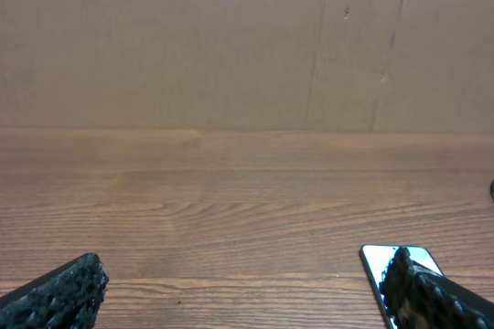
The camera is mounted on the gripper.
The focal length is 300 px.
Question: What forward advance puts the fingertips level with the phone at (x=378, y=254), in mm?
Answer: 177 millimeters ahead.

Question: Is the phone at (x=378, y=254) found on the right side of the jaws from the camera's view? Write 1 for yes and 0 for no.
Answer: 1

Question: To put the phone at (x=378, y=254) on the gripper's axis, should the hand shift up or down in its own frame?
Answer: The gripper should go down.

